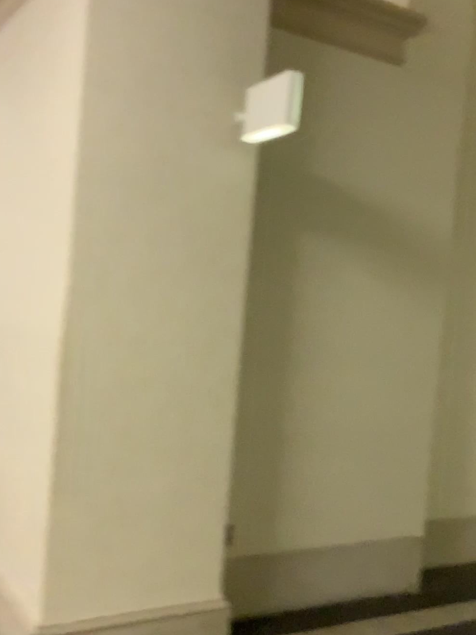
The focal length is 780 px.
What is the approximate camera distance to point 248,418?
370 centimetres

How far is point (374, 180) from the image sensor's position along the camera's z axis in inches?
157

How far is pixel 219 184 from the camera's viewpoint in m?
3.19

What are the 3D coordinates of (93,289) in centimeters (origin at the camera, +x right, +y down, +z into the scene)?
(-54, -11, 296)

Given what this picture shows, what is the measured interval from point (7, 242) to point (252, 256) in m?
1.13

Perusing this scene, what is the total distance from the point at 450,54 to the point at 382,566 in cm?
282

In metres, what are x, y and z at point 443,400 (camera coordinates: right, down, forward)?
(1.25, 0.51, 4.67)

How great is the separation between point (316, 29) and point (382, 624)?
2.88 metres

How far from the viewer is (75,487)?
2.96 metres

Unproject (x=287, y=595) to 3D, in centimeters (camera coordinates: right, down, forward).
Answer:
(25, 140, 385)

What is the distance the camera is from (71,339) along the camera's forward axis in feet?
9.55

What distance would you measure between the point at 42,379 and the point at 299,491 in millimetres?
1485

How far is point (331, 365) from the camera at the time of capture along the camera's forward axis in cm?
392

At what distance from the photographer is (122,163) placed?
2975 mm

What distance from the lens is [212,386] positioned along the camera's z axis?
10.6 feet

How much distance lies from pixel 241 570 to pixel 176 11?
8.24 feet

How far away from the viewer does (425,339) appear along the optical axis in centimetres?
426

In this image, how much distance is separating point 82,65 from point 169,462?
1551 millimetres
